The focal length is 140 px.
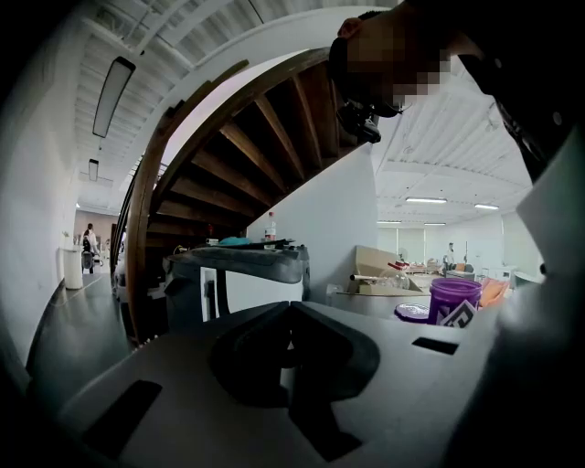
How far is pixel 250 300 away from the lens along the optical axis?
443mm

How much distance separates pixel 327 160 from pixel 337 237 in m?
0.97

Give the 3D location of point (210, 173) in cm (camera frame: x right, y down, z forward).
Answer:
(-58.1, -45.6, 89.6)

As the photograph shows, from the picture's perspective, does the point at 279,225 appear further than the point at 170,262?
Yes

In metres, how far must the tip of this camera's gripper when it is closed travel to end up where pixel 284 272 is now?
0.40

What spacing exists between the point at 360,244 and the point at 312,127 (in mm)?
1326

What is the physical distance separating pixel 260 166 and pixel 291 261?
36.80 inches

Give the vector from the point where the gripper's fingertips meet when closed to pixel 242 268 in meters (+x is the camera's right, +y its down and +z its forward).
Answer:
(-0.170, 0.064, 0.353)

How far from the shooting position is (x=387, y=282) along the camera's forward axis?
33.64 inches

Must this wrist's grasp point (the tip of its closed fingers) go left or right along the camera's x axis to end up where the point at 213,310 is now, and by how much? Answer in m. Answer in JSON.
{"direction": "left", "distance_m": 0.285}

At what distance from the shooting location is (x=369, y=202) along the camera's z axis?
1519mm

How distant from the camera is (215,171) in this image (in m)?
0.92

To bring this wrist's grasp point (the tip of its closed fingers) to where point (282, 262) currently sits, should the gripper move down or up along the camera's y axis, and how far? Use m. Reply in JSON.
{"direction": "down", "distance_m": 0.055}

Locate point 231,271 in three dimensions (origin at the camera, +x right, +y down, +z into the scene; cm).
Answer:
(-19.8, 12.9, 44.9)

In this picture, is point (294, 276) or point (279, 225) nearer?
point (294, 276)

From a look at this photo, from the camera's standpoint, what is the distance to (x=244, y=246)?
604 mm

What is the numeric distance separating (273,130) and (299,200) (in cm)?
97.1

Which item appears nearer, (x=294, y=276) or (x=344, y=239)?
(x=294, y=276)

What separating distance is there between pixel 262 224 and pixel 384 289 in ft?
5.10

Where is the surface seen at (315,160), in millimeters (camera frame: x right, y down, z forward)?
(302, -844, 1443)

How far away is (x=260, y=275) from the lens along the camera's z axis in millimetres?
456

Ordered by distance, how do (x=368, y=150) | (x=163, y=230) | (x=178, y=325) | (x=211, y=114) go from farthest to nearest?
1. (x=368, y=150)
2. (x=163, y=230)
3. (x=211, y=114)
4. (x=178, y=325)

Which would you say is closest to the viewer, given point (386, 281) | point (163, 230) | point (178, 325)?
point (178, 325)

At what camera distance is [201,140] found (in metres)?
0.63

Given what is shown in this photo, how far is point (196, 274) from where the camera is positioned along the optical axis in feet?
1.49

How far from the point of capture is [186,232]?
1325mm

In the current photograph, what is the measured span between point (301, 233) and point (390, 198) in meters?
3.37
